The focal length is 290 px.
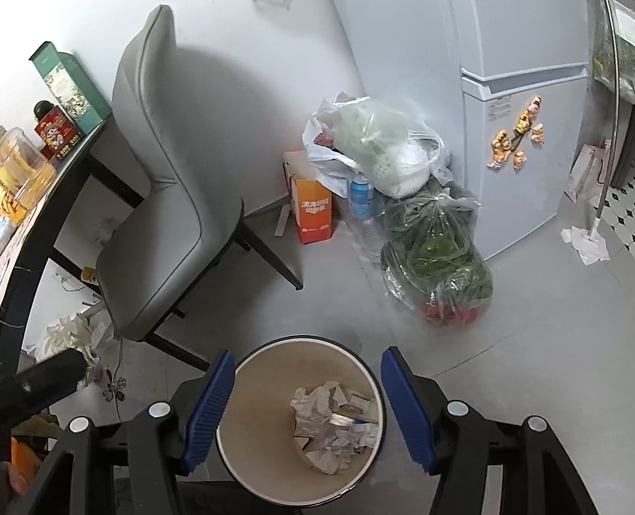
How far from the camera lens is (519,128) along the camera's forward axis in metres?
0.444

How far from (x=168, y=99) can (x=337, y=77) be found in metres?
0.607

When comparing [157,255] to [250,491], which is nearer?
[250,491]

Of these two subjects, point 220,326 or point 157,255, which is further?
point 220,326

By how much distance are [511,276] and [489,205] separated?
1.027ft

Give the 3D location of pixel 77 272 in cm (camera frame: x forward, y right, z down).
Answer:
(93.6, -101.5, 4.6)

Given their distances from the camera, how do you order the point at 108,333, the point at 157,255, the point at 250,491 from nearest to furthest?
the point at 250,491
the point at 157,255
the point at 108,333

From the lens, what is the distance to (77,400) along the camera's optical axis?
991 millimetres

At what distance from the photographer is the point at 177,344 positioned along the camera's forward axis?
100.1cm

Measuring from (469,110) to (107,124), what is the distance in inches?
37.31

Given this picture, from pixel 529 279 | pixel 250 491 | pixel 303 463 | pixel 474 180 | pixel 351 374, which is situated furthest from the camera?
pixel 529 279

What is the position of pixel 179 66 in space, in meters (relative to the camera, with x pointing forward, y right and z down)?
(0.434, -0.259, -0.377)

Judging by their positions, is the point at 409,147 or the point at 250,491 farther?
the point at 409,147

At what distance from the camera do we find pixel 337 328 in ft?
2.806

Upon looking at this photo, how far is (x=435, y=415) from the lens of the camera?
71 millimetres

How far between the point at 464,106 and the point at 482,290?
0.432m

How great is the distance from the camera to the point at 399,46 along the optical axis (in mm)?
512

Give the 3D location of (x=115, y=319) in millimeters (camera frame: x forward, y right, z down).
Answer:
(549, -465, 135)

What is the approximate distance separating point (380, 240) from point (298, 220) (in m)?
0.312

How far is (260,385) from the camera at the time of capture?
44.4cm

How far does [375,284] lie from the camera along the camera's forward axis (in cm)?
90.4

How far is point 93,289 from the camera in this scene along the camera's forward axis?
1029mm

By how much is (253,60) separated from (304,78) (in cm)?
17.2
